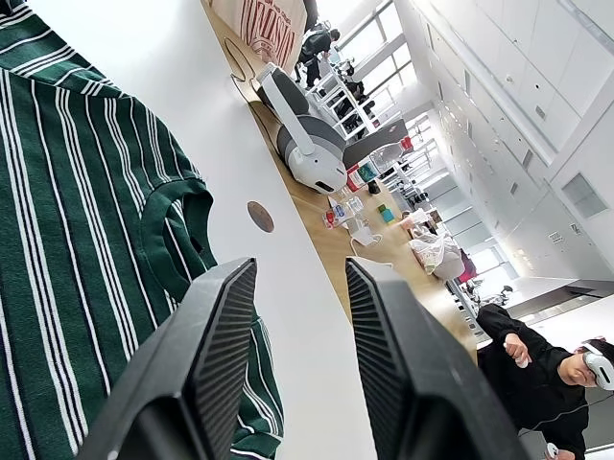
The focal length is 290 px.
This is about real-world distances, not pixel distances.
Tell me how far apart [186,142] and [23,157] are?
168mm

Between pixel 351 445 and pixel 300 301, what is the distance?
0.149m

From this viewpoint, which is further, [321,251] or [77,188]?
[321,251]

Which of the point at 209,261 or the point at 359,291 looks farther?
the point at 209,261

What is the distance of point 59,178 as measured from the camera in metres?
0.182

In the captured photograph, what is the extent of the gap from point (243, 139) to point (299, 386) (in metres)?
0.355

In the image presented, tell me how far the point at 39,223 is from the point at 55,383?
3.44 inches

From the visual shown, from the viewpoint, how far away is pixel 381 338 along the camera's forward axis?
0.067 metres

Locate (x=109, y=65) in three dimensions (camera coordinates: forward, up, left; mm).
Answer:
(285, 179, 192)

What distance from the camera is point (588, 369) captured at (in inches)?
47.32

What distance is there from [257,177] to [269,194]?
0.028 meters

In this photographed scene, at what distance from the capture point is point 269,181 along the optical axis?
1.456 feet

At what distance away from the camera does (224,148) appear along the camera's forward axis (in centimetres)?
38.5

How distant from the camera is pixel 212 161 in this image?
345 mm

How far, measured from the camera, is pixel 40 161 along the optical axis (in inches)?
7.04

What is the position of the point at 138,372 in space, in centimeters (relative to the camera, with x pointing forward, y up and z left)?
(5.8, -2.5, 3.3)

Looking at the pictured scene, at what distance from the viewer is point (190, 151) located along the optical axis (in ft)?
1.050

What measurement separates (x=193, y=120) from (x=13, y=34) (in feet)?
0.554

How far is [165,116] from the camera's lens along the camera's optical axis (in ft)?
1.039

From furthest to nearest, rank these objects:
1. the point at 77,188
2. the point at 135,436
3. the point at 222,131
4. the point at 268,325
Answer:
the point at 222,131 → the point at 268,325 → the point at 77,188 → the point at 135,436

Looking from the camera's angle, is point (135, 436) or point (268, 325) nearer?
point (135, 436)

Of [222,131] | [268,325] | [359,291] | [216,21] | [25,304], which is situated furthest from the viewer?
[216,21]

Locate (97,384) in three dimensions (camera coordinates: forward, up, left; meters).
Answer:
(0.144, -0.068, 0.103)
